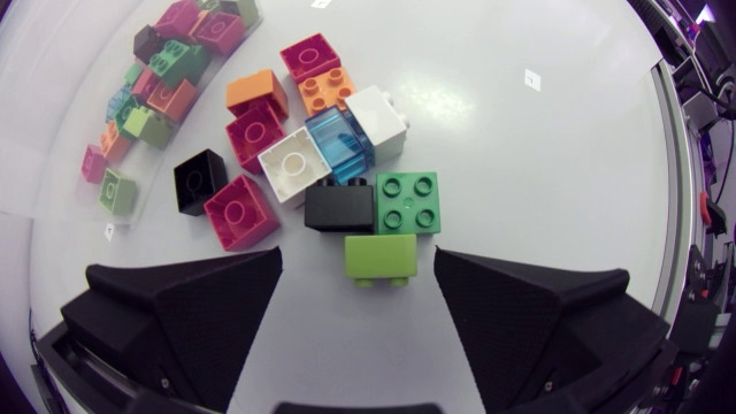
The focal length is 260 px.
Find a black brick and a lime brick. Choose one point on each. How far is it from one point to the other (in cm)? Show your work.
Black brick: at (339, 207), depth: about 11.8 cm
Lime brick: at (382, 258), depth: about 11.1 cm
Gap in the image plane: about 2.9 cm
Depth gap = 11.8 - 11.1 = 0.7 cm
Straight-line distance = sqrt(gap in the image plane^2 + depth gap^2) = sqrt(2.9^2 + 0.7^2) = 3.0 cm
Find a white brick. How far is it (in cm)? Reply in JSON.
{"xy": [294, 165], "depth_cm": 13.6}
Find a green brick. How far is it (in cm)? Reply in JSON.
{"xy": [405, 201], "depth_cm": 12.7}
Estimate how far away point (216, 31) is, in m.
0.156
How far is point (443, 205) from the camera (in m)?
0.145
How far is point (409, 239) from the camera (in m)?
0.112
